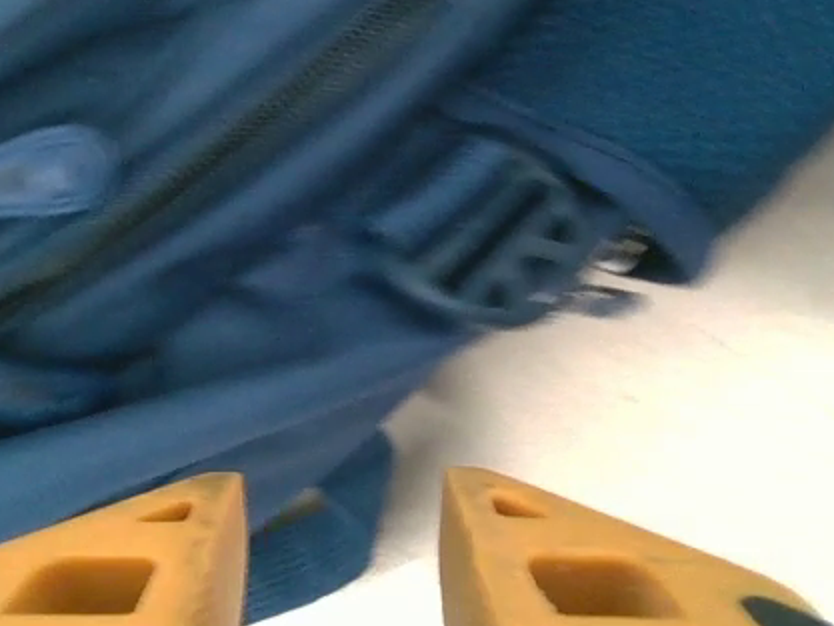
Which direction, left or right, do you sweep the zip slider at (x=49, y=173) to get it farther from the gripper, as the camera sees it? left
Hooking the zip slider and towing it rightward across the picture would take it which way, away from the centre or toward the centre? toward the centre
